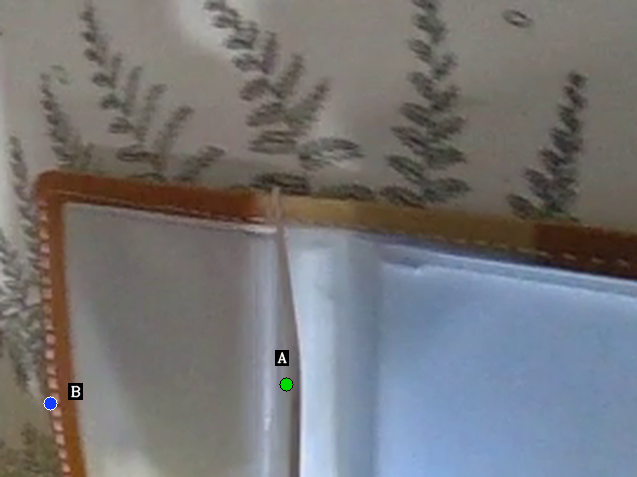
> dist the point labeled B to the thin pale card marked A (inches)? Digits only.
3.0
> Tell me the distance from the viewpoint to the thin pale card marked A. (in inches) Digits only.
5.4
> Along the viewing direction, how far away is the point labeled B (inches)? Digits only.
7.5
